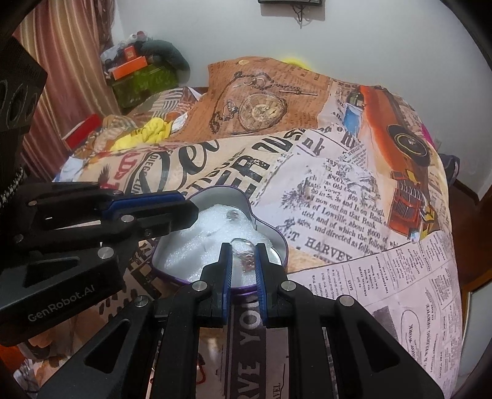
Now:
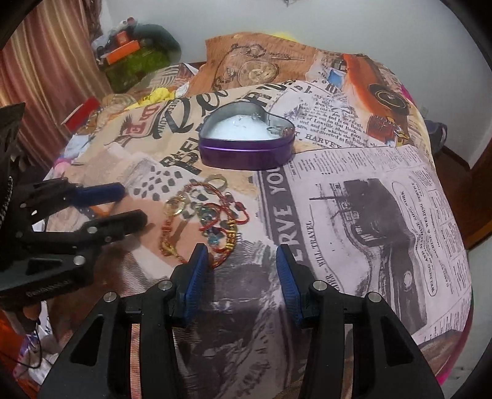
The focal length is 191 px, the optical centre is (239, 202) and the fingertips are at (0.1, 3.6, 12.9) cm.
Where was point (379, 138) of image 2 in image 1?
[402, 230]
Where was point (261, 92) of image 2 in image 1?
[257, 156]
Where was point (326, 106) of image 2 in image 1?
[340, 181]
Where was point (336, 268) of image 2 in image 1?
out of view
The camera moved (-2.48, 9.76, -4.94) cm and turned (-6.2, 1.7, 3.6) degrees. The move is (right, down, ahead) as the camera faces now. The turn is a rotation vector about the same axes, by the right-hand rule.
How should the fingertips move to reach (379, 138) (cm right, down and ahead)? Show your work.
In image 1: (402, 230)
Lens distortion: too large to triangulate
Estimated depth ≈ 21.0 cm
Right of the camera ≈ 20.4 cm
Down from the camera ≈ -9.4 cm
Offset = (right, down, depth) - fingertips = (20.4, -9.4, 21.0) - (0.1, 3.6, 12.9) = (20.3, -13.0, 8.1) cm
Is that point where the fingertips would close? no
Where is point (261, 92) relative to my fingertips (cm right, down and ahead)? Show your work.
In image 1: (257, 156)
Lens distortion: too large to triangulate
Estimated depth ≈ 27.0 cm
Right of the camera ≈ 3.5 cm
Down from the camera ≈ -17.9 cm
Offset = (right, down, depth) - fingertips = (3.5, -17.9, 27.0) - (0.1, 3.6, 12.9) = (3.4, -21.5, 14.1) cm
Is that point where the fingertips would close? no
